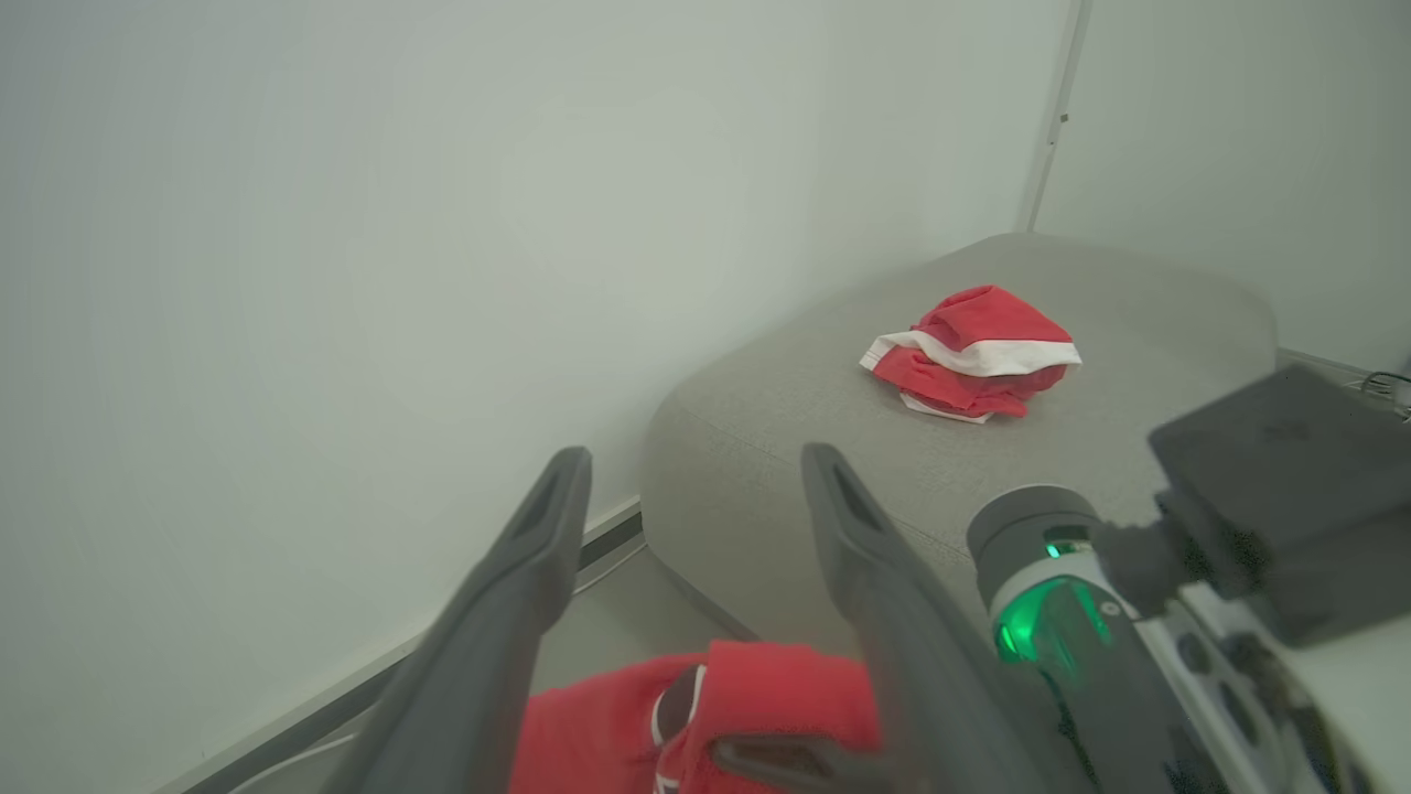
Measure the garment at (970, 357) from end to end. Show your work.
Physical size ~ 13.4 cm
Opposite edges: (916, 409), (1027, 304)
Size in pixels = sqrt((1027 - 916)**2 + (409 - 304)**2) = 153 px
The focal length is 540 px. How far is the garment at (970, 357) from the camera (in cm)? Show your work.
Depth = focal length * physical size / size in pixels = 540 * 13.4 / 153 = 47.3 cm
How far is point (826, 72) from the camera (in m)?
0.773
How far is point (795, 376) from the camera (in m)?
0.599
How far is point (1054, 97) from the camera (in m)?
1.428
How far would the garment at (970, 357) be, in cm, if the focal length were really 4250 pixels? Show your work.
Depth = focal length * physical size / size in pixels = 4250 * 13.4 / 153 = 372.2 cm
